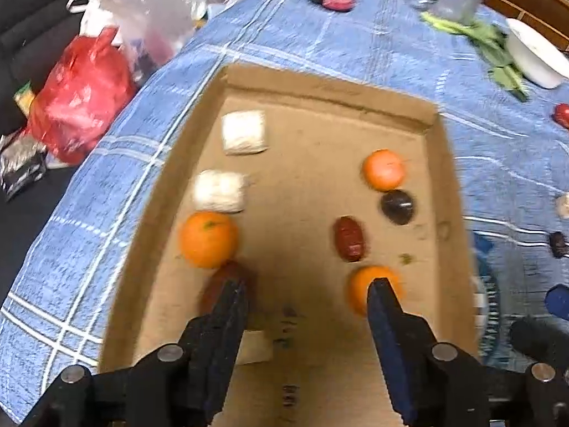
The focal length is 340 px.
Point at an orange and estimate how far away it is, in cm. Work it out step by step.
Pixel: (209, 235)
Endpoints: (208, 211), (208, 268)
Apparent size = 268 − 211 = 57 px
True size ≈ 3.4 cm
Depth = focal length × true size ÷ apparent size = 340 × 3.4 ÷ 57 = 20.3 cm
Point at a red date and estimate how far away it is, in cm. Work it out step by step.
Pixel: (347, 230)
Endpoints: (346, 216), (351, 262)
Apparent size = √((351 − 346)² + (262 − 216)²) = 46 px
True size ≈ 3.1 cm
Depth = focal length × true size ÷ apparent size = 340 × 3.1 ÷ 46 = 22.9 cm
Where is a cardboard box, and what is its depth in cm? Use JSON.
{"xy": [307, 423], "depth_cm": 16.6}
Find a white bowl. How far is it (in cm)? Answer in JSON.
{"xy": [538, 58], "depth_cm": 38.9}
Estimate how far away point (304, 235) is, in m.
0.23
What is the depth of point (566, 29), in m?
0.74
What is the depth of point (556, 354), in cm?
10.2
